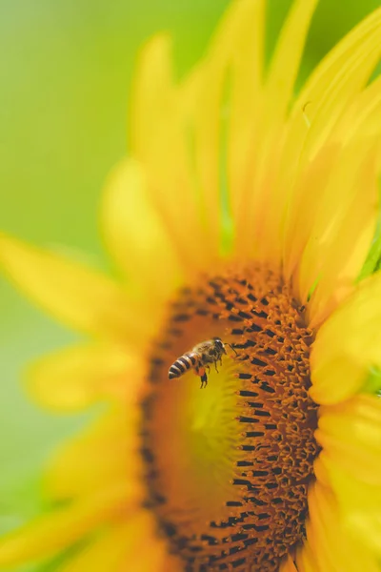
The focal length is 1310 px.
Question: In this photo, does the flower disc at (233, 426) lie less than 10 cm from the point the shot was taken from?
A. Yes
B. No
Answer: B

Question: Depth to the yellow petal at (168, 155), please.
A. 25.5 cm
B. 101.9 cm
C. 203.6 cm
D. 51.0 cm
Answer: A

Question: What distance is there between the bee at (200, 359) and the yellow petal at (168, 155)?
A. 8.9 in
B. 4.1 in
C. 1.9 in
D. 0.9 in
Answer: C

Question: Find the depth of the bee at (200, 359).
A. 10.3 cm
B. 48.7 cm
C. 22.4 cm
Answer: C

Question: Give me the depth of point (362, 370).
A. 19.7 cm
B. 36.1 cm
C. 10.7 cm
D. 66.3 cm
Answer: A

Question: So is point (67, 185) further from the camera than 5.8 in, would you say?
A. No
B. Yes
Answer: B

